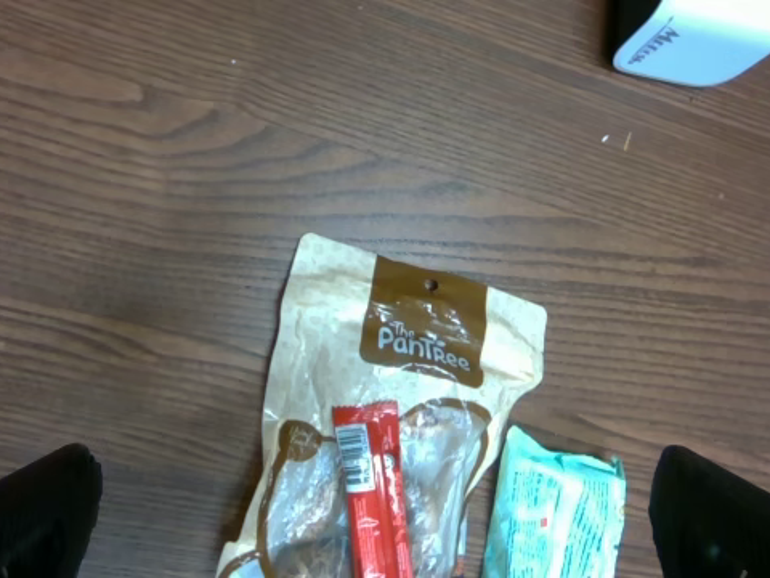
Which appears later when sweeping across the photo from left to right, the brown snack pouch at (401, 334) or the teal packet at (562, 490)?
The teal packet.
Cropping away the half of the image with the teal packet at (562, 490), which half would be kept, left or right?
Left.
